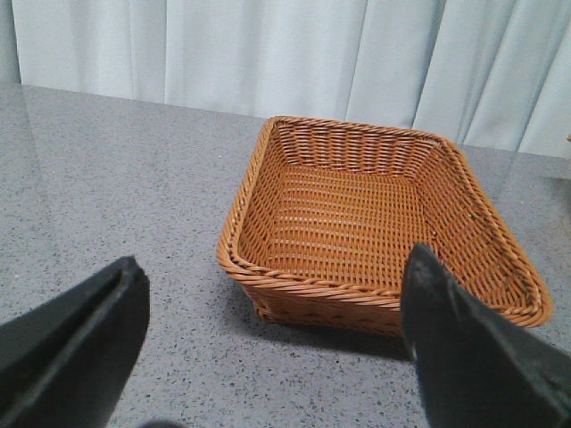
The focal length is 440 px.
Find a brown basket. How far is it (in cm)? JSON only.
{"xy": [335, 201], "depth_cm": 51.9}
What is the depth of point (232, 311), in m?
0.36
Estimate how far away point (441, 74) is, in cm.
70.1
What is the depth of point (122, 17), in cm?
70.4
